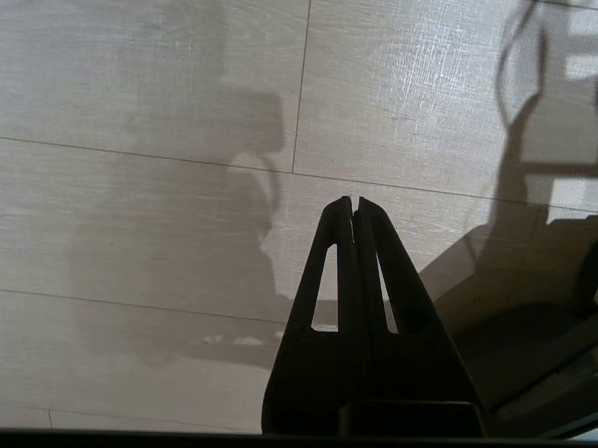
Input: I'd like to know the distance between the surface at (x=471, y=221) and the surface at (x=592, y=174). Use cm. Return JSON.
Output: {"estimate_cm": 13.6}
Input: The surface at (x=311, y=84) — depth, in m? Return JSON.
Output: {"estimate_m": 0.414}
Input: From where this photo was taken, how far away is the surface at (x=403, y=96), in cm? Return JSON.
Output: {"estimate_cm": 41.1}
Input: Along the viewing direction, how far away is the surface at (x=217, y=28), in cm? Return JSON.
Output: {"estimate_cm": 40.0}
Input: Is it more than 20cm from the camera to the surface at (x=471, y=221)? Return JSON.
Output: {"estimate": true}
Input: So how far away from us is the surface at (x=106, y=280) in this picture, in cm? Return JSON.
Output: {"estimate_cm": 51.8}
